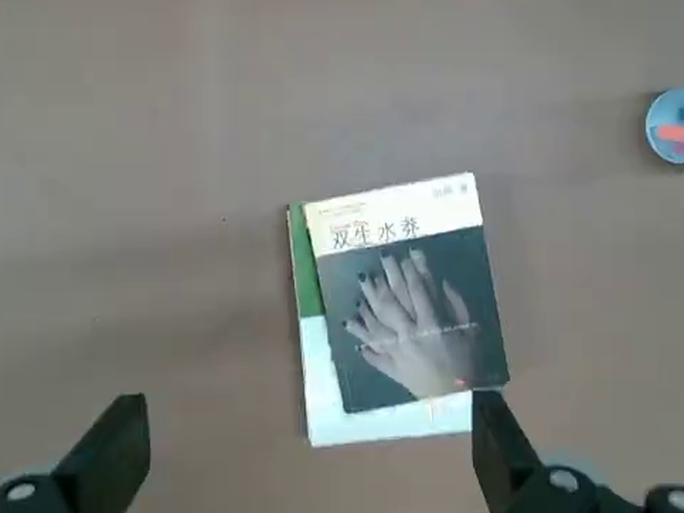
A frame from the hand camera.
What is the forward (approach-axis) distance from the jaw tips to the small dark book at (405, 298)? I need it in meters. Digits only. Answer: 0.368
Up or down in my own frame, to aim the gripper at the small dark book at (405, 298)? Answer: down
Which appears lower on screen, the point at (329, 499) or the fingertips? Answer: the point at (329, 499)
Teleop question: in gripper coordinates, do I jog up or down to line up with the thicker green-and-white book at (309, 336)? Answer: down
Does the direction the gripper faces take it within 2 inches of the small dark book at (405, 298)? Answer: no
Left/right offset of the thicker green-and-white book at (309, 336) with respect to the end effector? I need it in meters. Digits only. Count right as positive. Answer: -0.027
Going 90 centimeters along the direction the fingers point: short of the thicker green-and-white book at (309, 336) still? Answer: no
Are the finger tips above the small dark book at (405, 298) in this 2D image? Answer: no
